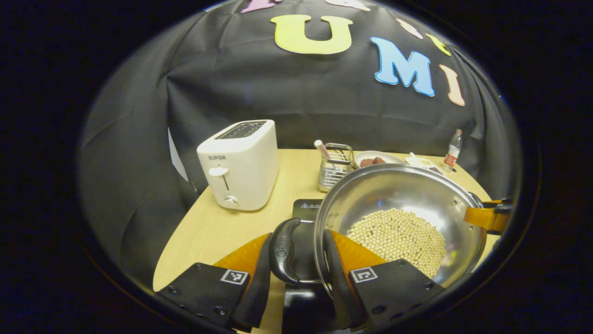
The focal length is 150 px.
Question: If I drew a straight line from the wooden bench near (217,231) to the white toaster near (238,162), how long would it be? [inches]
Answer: Approx. 7.3 in

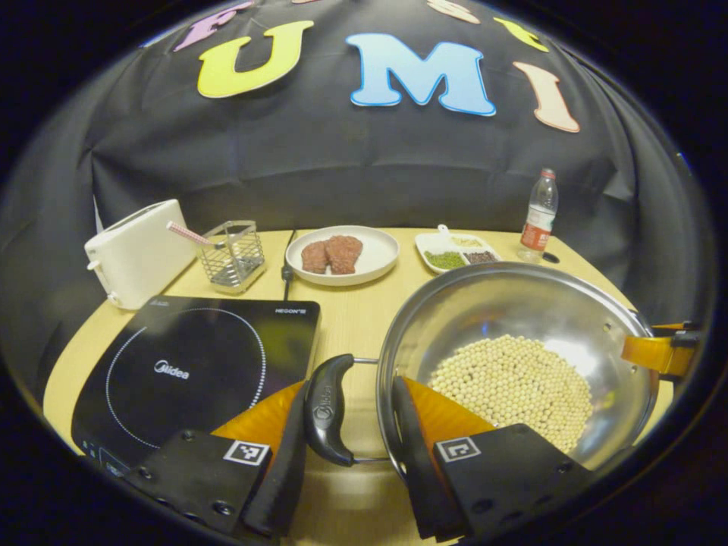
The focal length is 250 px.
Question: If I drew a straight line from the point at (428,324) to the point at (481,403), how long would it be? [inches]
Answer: Approx. 3.7 in

